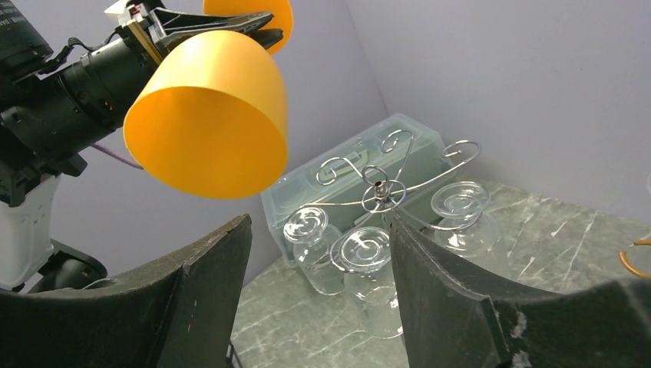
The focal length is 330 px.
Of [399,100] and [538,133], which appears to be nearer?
[538,133]

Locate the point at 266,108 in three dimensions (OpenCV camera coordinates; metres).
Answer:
(-0.033, -0.037, 0.165)

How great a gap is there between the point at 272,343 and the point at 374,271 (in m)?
0.50

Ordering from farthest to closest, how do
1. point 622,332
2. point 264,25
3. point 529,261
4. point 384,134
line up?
point 384,134, point 529,261, point 264,25, point 622,332

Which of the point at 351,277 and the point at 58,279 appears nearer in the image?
the point at 351,277

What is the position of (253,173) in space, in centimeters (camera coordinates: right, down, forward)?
(-4.5, -0.5, 19.1)

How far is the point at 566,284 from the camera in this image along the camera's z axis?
0.55 metres

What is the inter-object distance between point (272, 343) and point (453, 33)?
747 mm

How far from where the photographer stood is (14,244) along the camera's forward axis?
0.35m

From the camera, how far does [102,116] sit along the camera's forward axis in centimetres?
25.7

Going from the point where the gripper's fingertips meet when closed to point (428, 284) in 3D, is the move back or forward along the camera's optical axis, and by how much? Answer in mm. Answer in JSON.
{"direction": "back", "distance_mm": 61}

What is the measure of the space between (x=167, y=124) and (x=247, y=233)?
6.9cm

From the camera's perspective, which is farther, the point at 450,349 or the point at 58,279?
the point at 58,279

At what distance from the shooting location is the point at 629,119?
1.675ft

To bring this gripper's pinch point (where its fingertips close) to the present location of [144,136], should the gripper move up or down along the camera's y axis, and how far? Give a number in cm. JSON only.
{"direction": "up", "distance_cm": 4.2}

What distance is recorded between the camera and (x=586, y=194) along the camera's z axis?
640 mm

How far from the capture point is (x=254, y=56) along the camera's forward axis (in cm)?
18.8

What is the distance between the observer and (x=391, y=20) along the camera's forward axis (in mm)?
783

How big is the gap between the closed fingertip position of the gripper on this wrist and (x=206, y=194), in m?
0.09

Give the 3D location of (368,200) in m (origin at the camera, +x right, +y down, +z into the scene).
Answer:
(0.046, 0.023, 0.423)

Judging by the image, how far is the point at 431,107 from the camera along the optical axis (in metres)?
0.85

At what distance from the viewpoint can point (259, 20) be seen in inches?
9.88

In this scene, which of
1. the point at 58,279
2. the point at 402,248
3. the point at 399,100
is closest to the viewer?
the point at 402,248

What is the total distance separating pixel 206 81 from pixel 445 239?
0.26 m

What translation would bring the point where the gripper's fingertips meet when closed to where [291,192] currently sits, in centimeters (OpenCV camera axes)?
(-8.4, 0.3, 59.8)

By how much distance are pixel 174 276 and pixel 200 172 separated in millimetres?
115

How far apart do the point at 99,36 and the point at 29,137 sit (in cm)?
52.9
